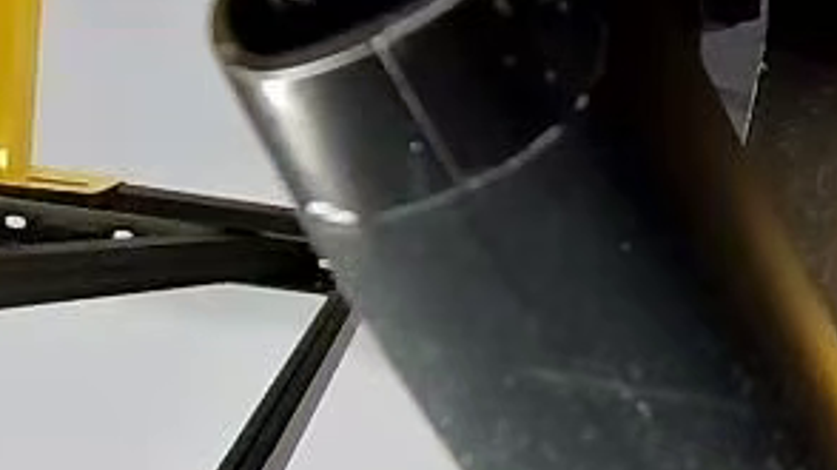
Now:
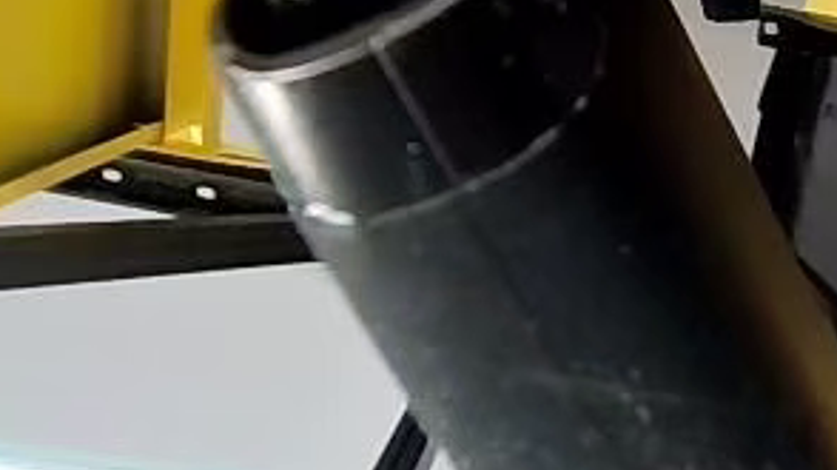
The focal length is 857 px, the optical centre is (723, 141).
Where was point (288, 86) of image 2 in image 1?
on the gripper
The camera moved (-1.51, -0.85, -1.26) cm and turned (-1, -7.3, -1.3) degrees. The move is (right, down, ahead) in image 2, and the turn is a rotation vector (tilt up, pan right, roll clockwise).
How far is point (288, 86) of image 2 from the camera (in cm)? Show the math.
In image 1: it moves with the camera, so can't triangulate
Depth by eye ≈ 5.7 cm
